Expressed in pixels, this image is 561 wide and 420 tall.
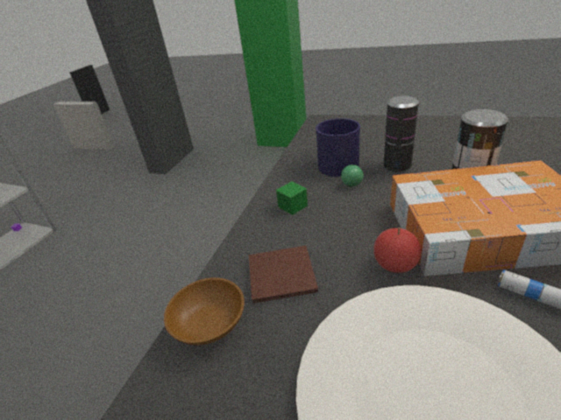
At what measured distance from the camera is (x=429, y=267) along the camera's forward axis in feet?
1.502

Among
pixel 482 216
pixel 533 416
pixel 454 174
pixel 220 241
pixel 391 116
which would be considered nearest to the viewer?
pixel 533 416

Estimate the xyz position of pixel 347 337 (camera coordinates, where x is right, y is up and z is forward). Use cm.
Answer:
(7.4, -14.1, 39.4)

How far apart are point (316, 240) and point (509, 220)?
258 mm

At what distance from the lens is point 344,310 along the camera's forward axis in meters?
0.421

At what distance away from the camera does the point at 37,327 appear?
132.0cm

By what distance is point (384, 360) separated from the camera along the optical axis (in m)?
0.375

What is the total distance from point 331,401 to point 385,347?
0.282 feet

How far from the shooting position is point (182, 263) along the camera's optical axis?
1.521 meters

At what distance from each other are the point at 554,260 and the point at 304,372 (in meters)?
0.352

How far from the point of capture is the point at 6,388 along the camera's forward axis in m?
1.127

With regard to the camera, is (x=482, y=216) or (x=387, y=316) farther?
(x=482, y=216)

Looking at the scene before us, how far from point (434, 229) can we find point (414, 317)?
0.116 metres

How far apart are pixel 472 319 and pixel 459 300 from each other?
26mm

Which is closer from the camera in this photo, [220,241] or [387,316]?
[387,316]

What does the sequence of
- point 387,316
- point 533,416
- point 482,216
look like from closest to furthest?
point 533,416, point 387,316, point 482,216

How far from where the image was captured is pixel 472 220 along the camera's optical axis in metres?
0.459

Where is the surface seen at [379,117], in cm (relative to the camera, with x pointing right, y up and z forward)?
(25.7, 23.9, 92.0)

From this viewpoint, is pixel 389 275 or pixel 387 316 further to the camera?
pixel 389 275

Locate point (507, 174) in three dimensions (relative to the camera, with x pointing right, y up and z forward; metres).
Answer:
(0.344, 0.054, 0.537)

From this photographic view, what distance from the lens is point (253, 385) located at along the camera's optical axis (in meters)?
0.372

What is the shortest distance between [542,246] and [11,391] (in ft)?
4.752

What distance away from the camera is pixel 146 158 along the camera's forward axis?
219.3 cm
